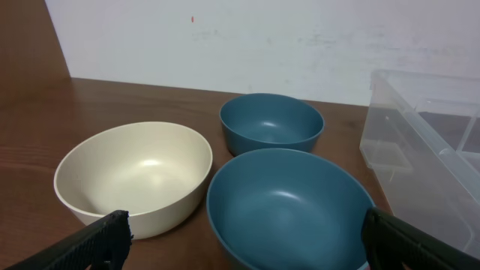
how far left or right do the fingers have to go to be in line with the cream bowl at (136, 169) 15.3 centimeters to the left
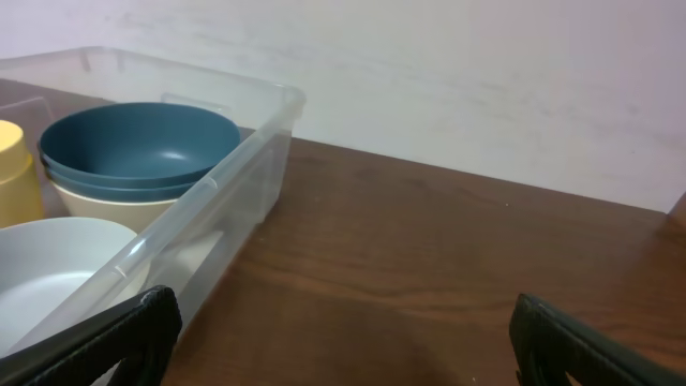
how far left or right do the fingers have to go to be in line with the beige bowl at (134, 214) 16.3 centimeters to the left
